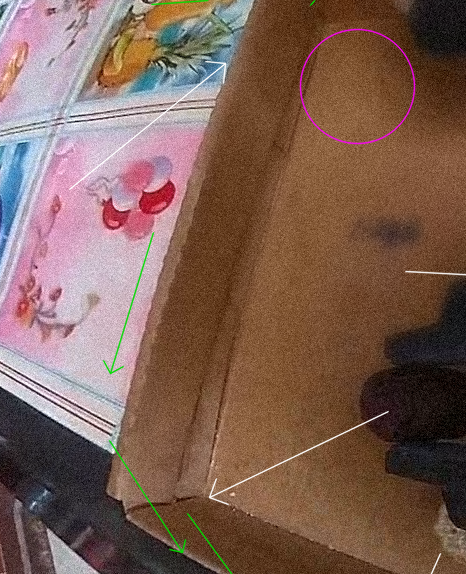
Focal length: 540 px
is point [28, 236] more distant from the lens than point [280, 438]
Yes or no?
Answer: Yes
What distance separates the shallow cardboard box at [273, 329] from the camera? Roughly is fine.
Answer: 18 centimeters
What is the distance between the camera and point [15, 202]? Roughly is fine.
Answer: 32 centimeters
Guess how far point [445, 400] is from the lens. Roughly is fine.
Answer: 11 centimeters
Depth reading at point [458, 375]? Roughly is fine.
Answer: 11 centimeters
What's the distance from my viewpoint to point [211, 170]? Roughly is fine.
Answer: 17 centimeters
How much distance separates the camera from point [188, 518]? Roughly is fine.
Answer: 15 centimeters
